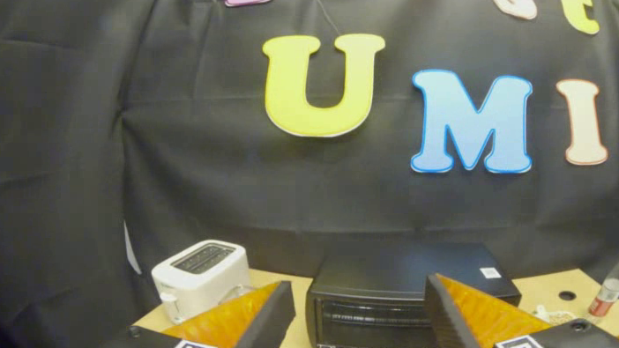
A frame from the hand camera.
### What's the depth to the white toaster near (200, 273)?
48.9 centimetres

### Need depth of the spot at (205, 161) from the camera.
80.1 centimetres

### Depth reading at the black electric oven near (405, 282)?
41.7 centimetres

### The spot at (377, 101) and the spot at (220, 232): which of them is farther from the lens?
The spot at (220, 232)

### what is distance of the spot at (184, 33) to the camera
76.1 centimetres

### How far from the camera would you say the spot at (354, 228) is?
75.1 centimetres

### Need depth of the spot at (587, 215) from the camera.
54.5 centimetres

### How far off is the spot at (313, 75) from whoever took this picture?
72.7 centimetres

